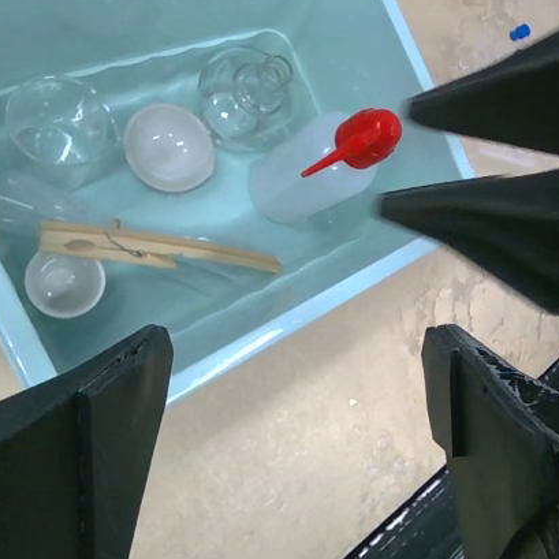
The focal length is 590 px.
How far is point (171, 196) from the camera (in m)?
0.432
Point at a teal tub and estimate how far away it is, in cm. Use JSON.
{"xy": [107, 18], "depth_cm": 33.6}
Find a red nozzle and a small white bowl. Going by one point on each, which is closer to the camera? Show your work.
Red nozzle: at (368, 134), depth: about 35.6 cm
Small white bowl: at (167, 144), depth: about 42.2 cm
Compare the depths: 35.6 < 42.2
Closer: red nozzle
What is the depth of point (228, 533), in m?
0.410
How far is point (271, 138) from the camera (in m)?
0.447
